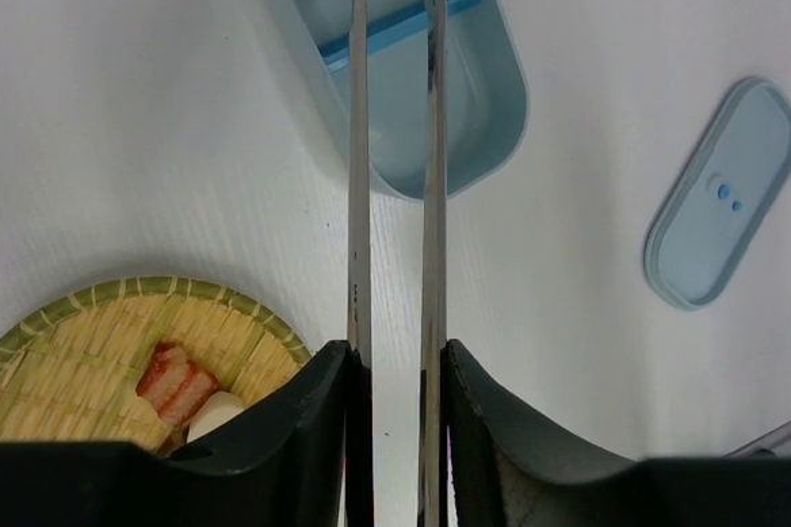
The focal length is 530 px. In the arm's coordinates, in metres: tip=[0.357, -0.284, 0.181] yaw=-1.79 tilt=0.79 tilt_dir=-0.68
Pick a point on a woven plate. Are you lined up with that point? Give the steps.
Woven plate: pixel (60, 378)
Going straight down, the gripper lands at: (276, 271)
Error right in the picture ≈ -0.109 m
Error up in the picture ≈ -0.044 m
Picture right, in the arm's axes = (cos(yaw), sin(yaw)) = (cos(-1.79), sin(-1.79)) = (-0.217, -0.976)
Picture up, in the arm's axes = (-sin(yaw), cos(yaw)) = (0.976, -0.217)
Move = error right × picture right + error up × picture up = -0.109 × (-0.217, -0.976) + (-0.044) × (0.976, -0.217) = (-0.019, 0.116) m
Goal = tip + move = (0.357, -0.284) + (-0.019, 0.116) = (0.338, -0.168) m
Length of the move = √((-0.019)² + 0.116²) = 0.118 m
Lined up (within 0.02 m)? 0.118 ≥ 0.02, so no
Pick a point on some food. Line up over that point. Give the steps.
Food: pixel (176, 385)
Going straight down, the gripper lands at: (276, 271)
Error right in the picture ≈ -0.057 m
Error up in the picture ≈ -0.053 m
Picture right, in the arm's axes = (cos(yaw), sin(yaw)) = (cos(-1.79), sin(-1.79)) = (-0.217, -0.976)
Picture up, in the arm's axes = (-sin(yaw), cos(yaw)) = (0.976, -0.217)
Move = error right × picture right + error up × picture up = -0.057 × (-0.217, -0.976) + (-0.053) × (0.976, -0.217) = (-0.039, 0.067) m
Goal = tip + move = (0.357, -0.284) + (-0.039, 0.067) = (0.318, -0.217) m
Length of the move = √((-0.039)² + 0.067²) = 0.078 m
Already lined up (within 0.02 m)? 0.078 ≥ 0.02, so no
